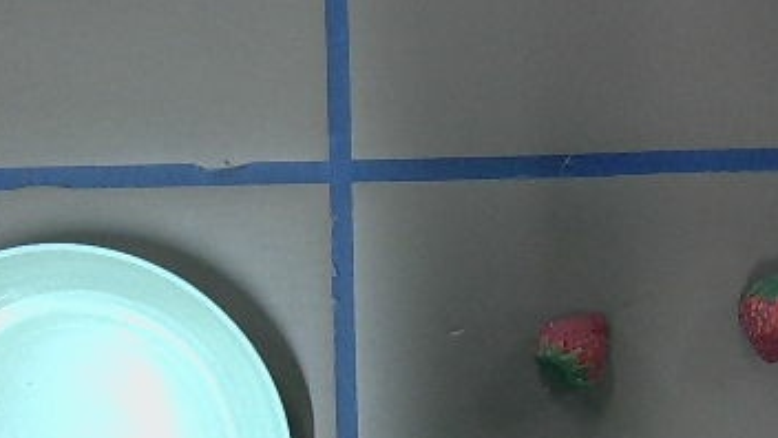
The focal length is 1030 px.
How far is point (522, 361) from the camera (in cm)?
47.0
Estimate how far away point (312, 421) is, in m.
0.476
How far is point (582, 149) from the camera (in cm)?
45.0
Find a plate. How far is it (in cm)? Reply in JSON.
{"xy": [69, 425], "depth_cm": 47.2}
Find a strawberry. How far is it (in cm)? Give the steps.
Position in the image: (776, 308)
Edge pixels: (776, 275), (776, 361)
Span in the image = 361 - 275 = 86 px
True span: about 3.7 cm
Depth = focal length * true span / span in the image = 1030 * 3.7 / 86 = 44.3 cm
